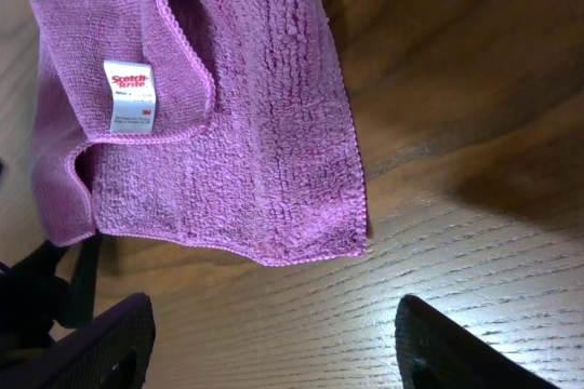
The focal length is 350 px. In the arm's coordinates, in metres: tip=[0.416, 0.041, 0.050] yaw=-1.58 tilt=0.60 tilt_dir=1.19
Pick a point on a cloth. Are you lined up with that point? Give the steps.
Cloth: pixel (239, 179)
Going straight down, the gripper lands at: (348, 252)
Gap right in the picture ≈ -0.051 m
Gap up in the picture ≈ 0.026 m
Picture right, in the arm's axes = (cos(yaw), sin(yaw)) = (cos(-1.58), sin(-1.58)) = (-0.009, -1.000)
Picture up, in the arm's axes = (-sin(yaw), cos(yaw)) = (1.000, -0.009)
Move = gap right × picture right + gap up × picture up = -0.051 × (-0.009, -1.000) + 0.026 × (1.000, -0.009) = (0.026, 0.051) m
Goal = tip + move = (0.416, 0.041) + (0.026, 0.051) = (0.442, 0.092) m
Distance to move = √(0.026² + 0.051²) = 0.057 m
Lined up (within 0.02 m)? 0.057 ≥ 0.02, so no
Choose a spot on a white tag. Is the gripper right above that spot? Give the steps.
White tag: pixel (129, 76)
Going straight down, the gripper lands at: (348, 252)
Gap right in the picture ≈ -0.099 m
Gap up in the picture ≈ 0.071 m
Picture right, in the arm's axes = (cos(yaw), sin(yaw)) = (cos(-1.58), sin(-1.58)) = (-0.009, -1.000)
Picture up, in the arm's axes = (-sin(yaw), cos(yaw)) = (1.000, -0.009)
Move = gap right × picture right + gap up × picture up = -0.099 × (-0.009, -1.000) + 0.071 × (1.000, -0.009) = (0.072, 0.098) m
Goal = tip + move = (0.416, 0.041) + (0.072, 0.098) = (0.488, 0.139) m
Distance to move = √(0.072² + 0.098²) = 0.122 m
Lined up (within 0.02 m)? 0.122 ≥ 0.02, so no
